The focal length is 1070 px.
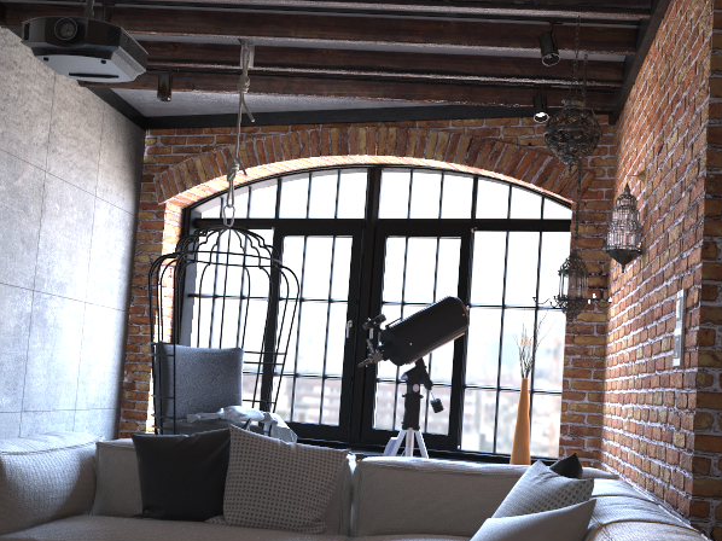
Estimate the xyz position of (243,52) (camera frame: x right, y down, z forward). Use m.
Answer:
(-0.63, -1.16, 5.80)

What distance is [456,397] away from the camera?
6.77 m

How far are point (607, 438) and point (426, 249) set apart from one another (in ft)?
131

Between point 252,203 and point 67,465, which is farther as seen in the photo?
point 252,203

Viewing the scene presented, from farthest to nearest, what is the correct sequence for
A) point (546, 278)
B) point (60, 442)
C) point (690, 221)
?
point (546, 278), point (60, 442), point (690, 221)

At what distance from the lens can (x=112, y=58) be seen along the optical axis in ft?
14.5

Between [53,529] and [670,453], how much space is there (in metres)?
2.13

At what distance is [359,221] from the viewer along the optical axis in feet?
23.7

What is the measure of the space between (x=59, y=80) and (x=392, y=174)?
3997 centimetres

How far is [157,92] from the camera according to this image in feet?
20.9

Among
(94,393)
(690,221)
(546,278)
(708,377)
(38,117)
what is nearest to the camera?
(708,377)

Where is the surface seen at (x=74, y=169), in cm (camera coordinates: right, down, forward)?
(-171, -60, 652)

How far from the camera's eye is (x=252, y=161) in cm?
728

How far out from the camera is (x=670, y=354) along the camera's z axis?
3772 mm

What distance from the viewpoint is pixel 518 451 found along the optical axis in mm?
6298

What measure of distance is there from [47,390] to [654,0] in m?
4.00

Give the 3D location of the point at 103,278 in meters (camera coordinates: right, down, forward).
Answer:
(-1.67, 0.05, 7.07)

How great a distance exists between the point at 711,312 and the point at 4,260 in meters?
3.82

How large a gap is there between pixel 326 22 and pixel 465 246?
2.09 metres

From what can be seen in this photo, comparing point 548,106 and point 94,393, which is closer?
point 548,106

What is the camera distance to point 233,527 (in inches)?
152

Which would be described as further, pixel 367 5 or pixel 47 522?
pixel 367 5

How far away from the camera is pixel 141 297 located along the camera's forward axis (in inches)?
298
